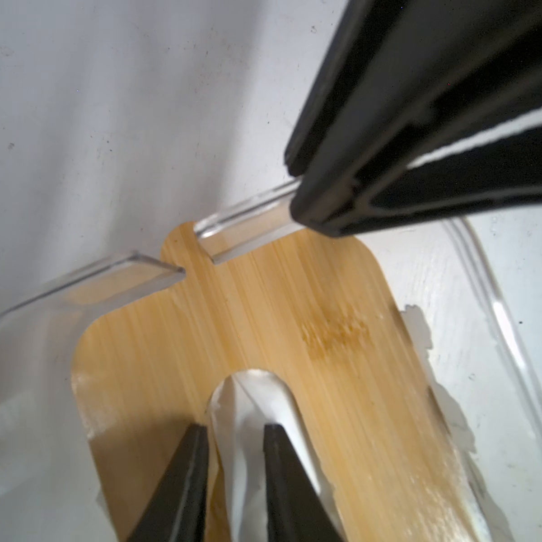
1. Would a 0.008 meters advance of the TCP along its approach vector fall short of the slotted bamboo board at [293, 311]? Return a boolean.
True
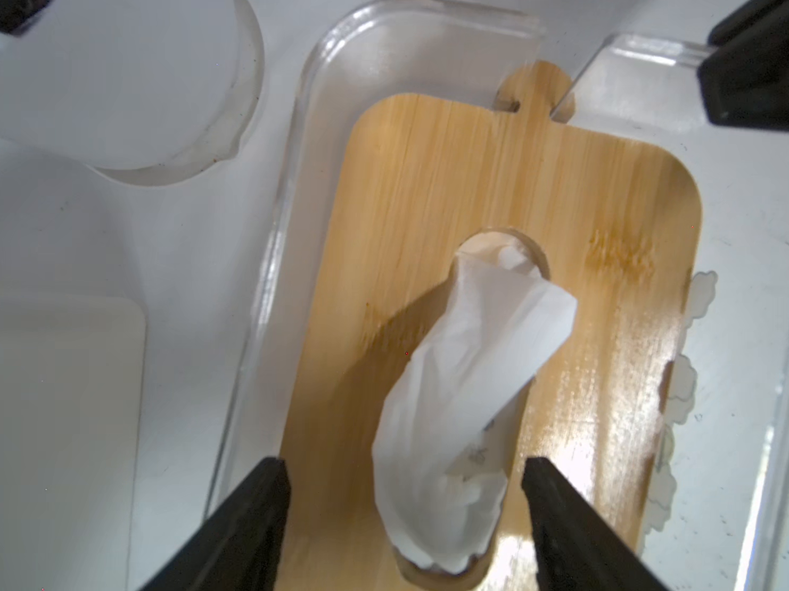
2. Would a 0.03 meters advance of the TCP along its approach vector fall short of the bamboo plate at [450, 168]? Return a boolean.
True
